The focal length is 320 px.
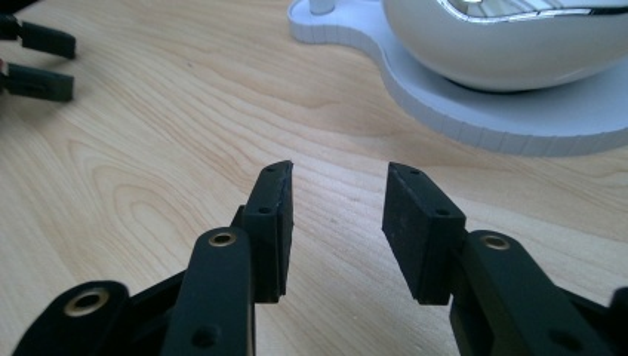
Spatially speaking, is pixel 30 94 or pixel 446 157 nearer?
pixel 446 157

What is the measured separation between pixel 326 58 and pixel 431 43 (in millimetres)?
110

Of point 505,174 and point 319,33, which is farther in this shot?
point 319,33

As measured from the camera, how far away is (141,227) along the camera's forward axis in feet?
0.601

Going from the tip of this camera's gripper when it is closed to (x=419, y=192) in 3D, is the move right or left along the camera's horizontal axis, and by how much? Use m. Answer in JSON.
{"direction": "right", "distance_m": 0.019}

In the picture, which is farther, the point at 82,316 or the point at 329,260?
the point at 329,260

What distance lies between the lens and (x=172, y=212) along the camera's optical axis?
18.5 cm

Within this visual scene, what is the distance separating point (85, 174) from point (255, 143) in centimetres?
12.1

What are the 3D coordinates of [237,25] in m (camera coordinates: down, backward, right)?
(-0.139, -0.295, -0.069)

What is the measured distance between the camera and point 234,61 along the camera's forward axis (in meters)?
0.261

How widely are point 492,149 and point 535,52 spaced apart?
55 millimetres

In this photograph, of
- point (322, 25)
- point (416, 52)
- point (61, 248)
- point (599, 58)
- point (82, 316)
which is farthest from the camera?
point (322, 25)

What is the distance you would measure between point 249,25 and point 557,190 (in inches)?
10.41

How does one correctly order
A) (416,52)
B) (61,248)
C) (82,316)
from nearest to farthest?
(82,316) < (416,52) < (61,248)

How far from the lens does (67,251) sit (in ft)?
0.601

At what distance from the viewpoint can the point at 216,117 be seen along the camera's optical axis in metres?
0.225

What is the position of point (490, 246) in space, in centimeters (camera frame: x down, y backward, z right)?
(1.5, -6.8, 3.8)

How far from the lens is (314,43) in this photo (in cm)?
25.4

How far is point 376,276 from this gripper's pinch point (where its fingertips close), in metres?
0.052

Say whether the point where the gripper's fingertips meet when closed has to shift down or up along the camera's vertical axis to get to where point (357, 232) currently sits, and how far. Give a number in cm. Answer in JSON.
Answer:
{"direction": "down", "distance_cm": 2.0}

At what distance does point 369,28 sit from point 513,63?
0.122m

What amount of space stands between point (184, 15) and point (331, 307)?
12.71 inches

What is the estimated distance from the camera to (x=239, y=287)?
0.056 m

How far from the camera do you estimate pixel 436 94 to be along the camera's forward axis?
0.593 ft

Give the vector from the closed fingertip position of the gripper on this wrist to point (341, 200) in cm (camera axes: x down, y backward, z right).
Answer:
(0.6, -5.6, 0.6)

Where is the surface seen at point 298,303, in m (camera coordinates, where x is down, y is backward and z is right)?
(0.056, -0.143, -0.007)

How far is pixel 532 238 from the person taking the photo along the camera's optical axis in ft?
0.459
